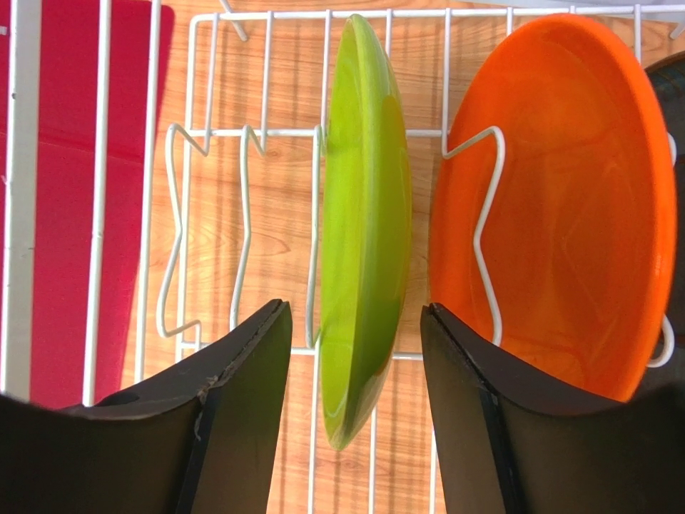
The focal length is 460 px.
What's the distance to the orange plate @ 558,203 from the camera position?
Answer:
14.0 centimeters or so.
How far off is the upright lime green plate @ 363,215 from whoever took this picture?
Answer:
Looks like 10.8 centimeters.
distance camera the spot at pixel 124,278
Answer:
26.9 centimeters from the camera.
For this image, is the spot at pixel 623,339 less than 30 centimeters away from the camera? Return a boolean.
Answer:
true
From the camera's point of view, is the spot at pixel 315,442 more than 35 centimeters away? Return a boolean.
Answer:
false
